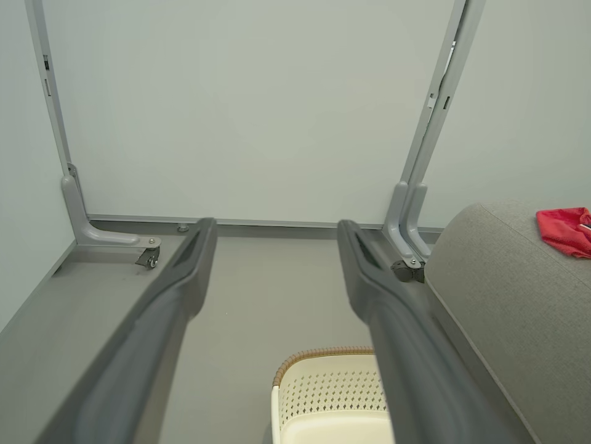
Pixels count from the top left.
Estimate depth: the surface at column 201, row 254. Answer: Roughly 8.9 centimeters.
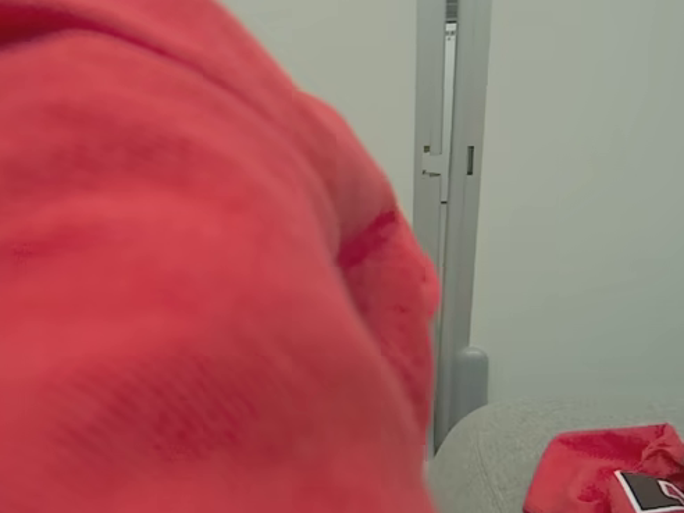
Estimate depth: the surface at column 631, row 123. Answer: Roughly 84.8 centimeters.
